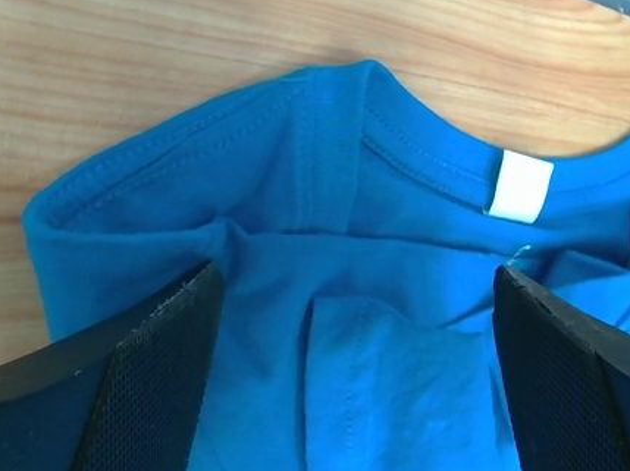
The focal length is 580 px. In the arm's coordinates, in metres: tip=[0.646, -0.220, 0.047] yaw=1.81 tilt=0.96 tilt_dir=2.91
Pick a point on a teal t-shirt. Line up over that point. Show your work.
Teal t-shirt: pixel (354, 433)
Spot straight below the gripper: (324, 276)
Error right in the image ≈ 0.009 m
Error up in the image ≈ -0.047 m
Image right, in the arm's axes = (cos(yaw), sin(yaw)) = (cos(1.81), sin(1.81)) = (-0.237, 0.972)
Image up, in the arm's axes = (-sin(yaw), cos(yaw)) = (-0.972, -0.237)
Move = error right × image right + error up × image up = 0.009 × (-0.237, 0.972) + (-0.047) × (-0.972, -0.237) = (0.044, 0.020) m
Goal = tip + move = (0.646, -0.220) + (0.044, 0.020) = (0.690, -0.200) m
Distance to move = √(0.044² + 0.020²) = 0.048 m
Lined up already (within 0.02 m)? 0.048 ≥ 0.02, so no
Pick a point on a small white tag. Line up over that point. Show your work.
Small white tag: pixel (523, 176)
Spot straight below the gripper: (324, 276)
Error right in the image ≈ 0.081 m
Error up in the image ≈ 0.030 m
Image right, in the arm's axes = (cos(yaw), sin(yaw)) = (cos(1.81), sin(1.81)) = (-0.237, 0.972)
Image up, in the arm's axes = (-sin(yaw), cos(yaw)) = (-0.972, -0.237)
Move = error right × image right + error up × image up = 0.081 × (-0.237, 0.972) + 0.030 × (-0.972, -0.237) = (-0.048, 0.072) m
Goal = tip + move = (0.646, -0.220) + (-0.048, 0.072) = (0.598, -0.148) m
Distance to move = √((-0.048)² + 0.072²) = 0.087 m
Lined up already (within 0.02 m)? 0.087 ≥ 0.02, so no
